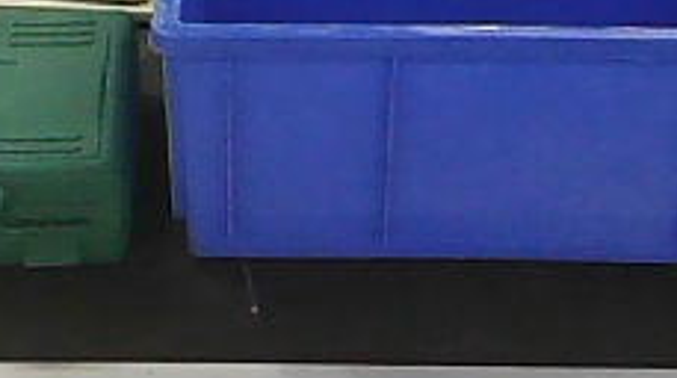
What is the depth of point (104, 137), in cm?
96.2
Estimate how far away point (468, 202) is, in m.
0.921
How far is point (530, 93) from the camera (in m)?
0.880
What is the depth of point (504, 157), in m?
0.908
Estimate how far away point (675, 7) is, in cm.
120.1
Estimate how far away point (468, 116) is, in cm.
89.5
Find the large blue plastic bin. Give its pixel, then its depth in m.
(391, 57), 0.869 m
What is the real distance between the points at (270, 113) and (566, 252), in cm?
21.5
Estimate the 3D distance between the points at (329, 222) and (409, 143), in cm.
7.5
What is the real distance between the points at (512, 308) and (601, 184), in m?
0.098
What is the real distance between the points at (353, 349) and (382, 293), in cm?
4.2
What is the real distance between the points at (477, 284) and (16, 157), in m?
0.309
